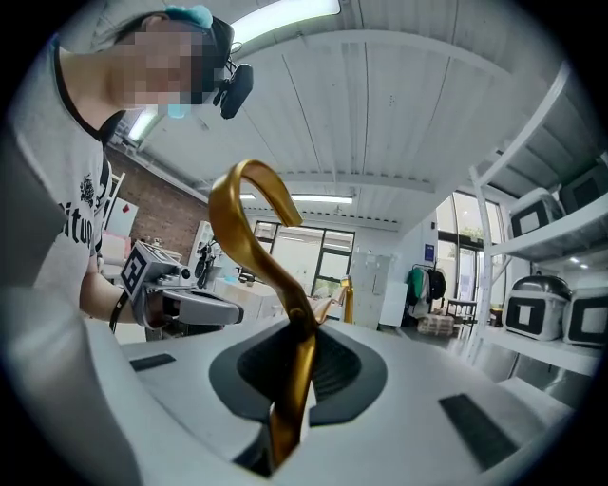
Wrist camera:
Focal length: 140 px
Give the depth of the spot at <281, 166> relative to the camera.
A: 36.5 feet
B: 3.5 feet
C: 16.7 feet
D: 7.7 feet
D
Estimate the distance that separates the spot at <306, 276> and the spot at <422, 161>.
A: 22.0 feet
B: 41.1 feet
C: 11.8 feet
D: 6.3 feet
C
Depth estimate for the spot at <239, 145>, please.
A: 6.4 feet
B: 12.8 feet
A
